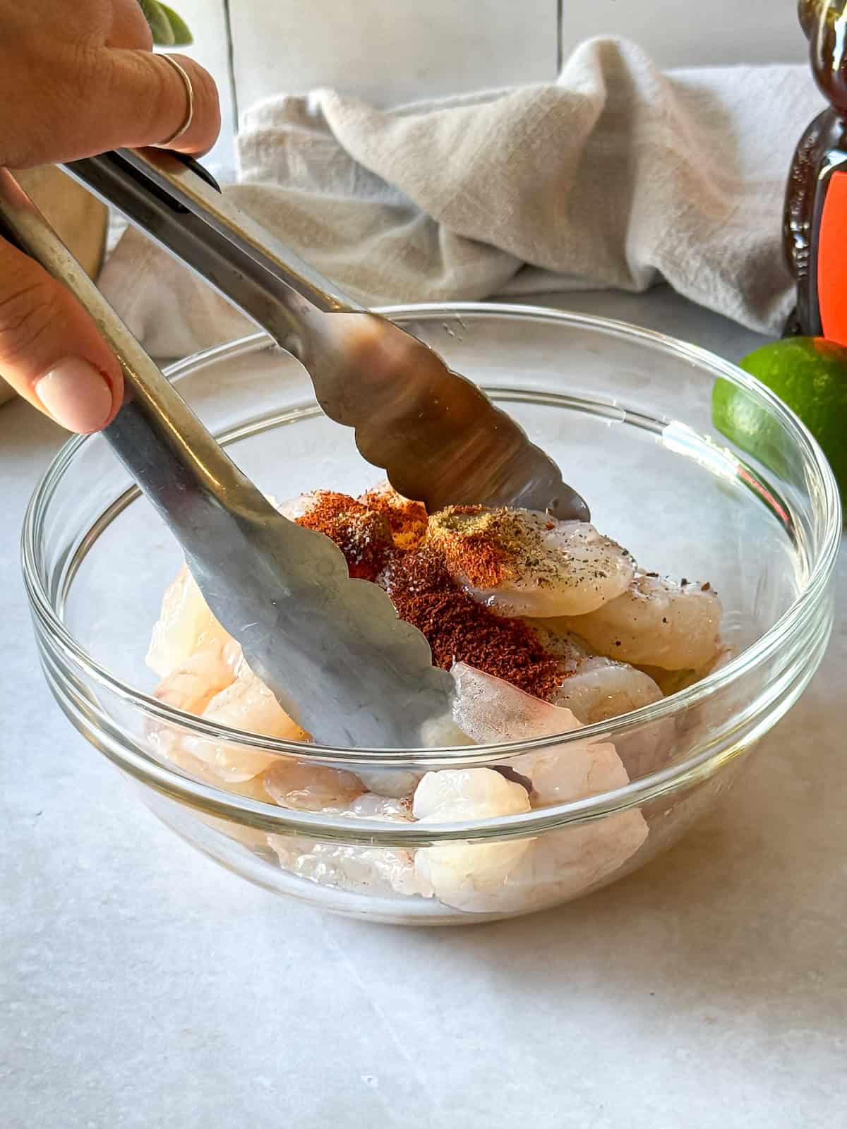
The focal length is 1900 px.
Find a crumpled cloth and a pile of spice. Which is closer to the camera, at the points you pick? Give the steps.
Crumpled cloth: at (513, 197), depth ≈ 66.4 cm
Pile of spice: at (433, 587), depth ≈ 43.9 cm
Depths: 43.9 < 66.4
Closer to the camera: pile of spice
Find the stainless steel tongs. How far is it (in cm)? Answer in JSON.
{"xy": [337, 343], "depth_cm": 44.9}
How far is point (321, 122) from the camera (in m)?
0.730
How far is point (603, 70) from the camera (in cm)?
68.6
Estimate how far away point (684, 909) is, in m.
0.428
